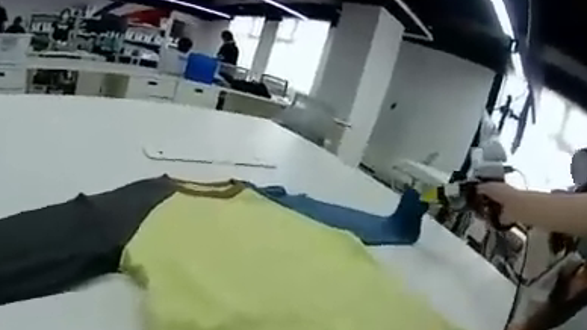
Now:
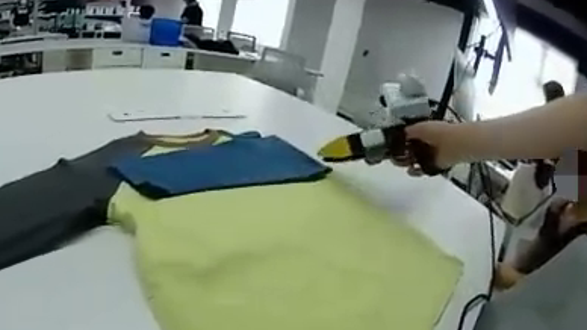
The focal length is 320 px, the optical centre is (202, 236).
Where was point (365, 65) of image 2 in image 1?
[391, 119]
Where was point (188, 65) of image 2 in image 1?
[219, 105]
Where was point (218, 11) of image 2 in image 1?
[254, 52]
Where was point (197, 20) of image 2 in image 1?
[232, 59]
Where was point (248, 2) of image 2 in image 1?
[284, 45]
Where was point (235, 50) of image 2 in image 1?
[267, 93]
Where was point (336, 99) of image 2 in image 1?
[360, 151]
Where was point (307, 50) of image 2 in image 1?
[338, 99]
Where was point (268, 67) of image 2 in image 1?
[297, 113]
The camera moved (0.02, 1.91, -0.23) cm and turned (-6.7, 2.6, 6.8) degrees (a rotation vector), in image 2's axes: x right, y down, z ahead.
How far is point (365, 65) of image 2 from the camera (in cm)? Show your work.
Match in image 1: (391, 119)
Lens distortion: too large to triangulate
Depth by eye ≈ 400.6 cm
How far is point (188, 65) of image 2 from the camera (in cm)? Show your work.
Match in image 1: (219, 105)
Lens distortion: too large to triangulate
Depth by eye ≈ 255.6 cm
